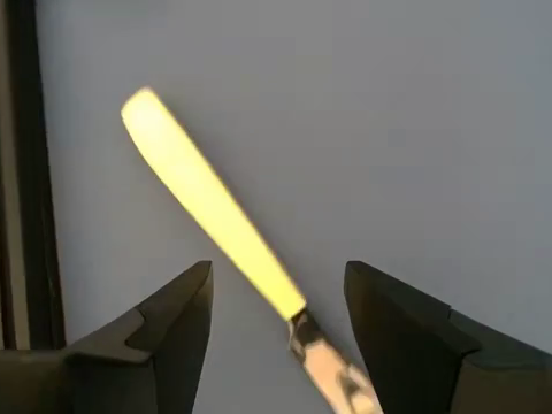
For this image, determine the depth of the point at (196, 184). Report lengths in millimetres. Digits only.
150
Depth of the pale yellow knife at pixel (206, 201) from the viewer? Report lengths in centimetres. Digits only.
14.9
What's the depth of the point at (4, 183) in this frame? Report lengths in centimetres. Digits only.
15.9
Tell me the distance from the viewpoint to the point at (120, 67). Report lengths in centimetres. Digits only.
17.1
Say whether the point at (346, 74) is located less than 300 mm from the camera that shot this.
Yes.
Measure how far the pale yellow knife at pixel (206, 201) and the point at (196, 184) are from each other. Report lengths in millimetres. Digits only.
8
